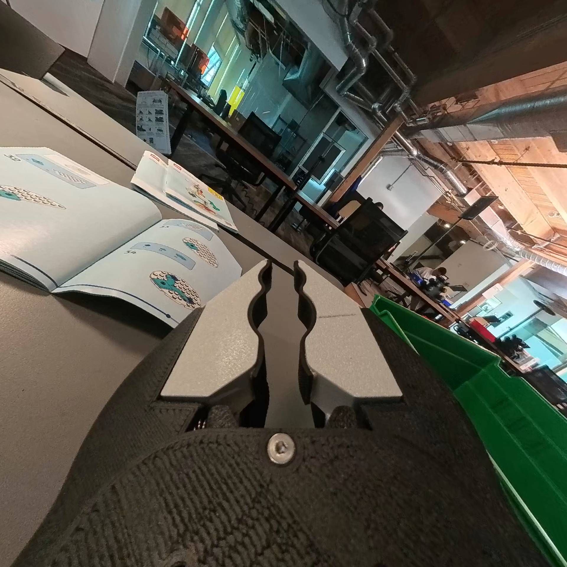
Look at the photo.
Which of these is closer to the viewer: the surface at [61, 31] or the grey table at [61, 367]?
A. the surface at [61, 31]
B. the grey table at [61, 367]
B.
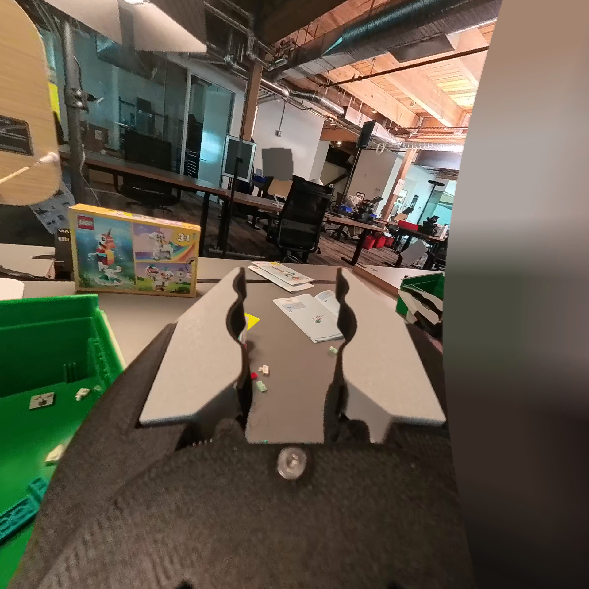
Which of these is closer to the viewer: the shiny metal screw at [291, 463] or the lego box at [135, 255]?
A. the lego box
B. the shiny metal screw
B.
